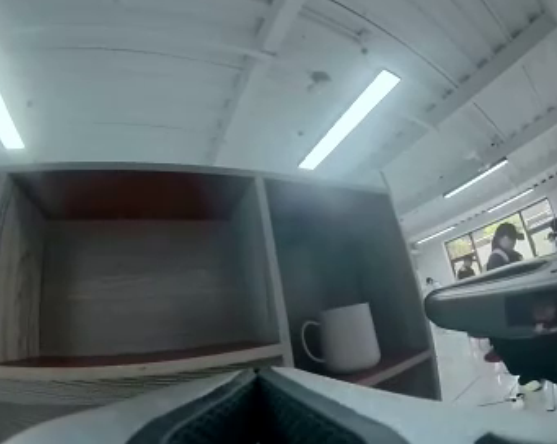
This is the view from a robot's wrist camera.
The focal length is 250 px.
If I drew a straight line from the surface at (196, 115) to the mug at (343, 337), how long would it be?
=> ~225.8 centimeters
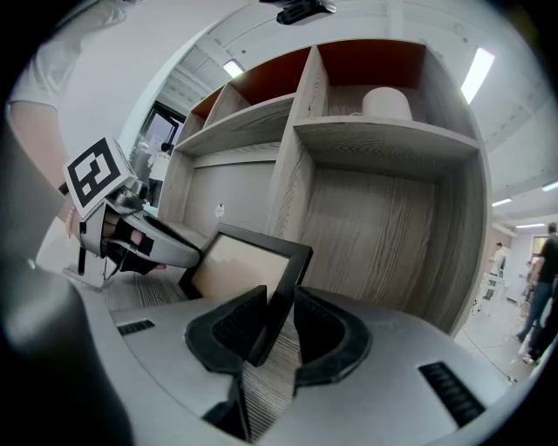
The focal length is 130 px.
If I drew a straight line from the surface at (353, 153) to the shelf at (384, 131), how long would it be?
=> ~6.9 centimeters
